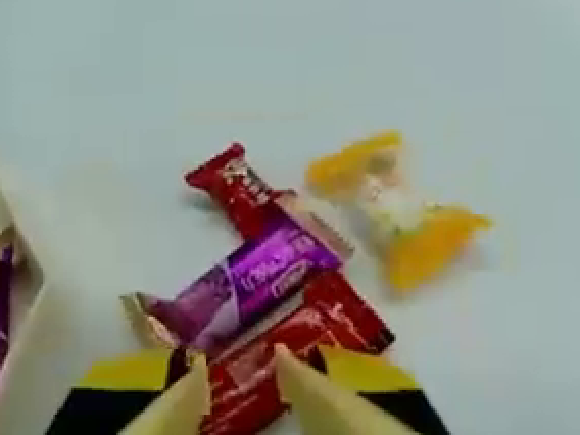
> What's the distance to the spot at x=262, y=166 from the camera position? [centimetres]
20.0
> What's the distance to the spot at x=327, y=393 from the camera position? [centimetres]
8.5
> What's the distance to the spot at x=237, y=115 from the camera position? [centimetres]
22.0
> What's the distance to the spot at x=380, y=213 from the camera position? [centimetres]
17.1
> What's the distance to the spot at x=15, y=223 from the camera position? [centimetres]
14.3
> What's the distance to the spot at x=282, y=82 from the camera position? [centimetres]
23.4
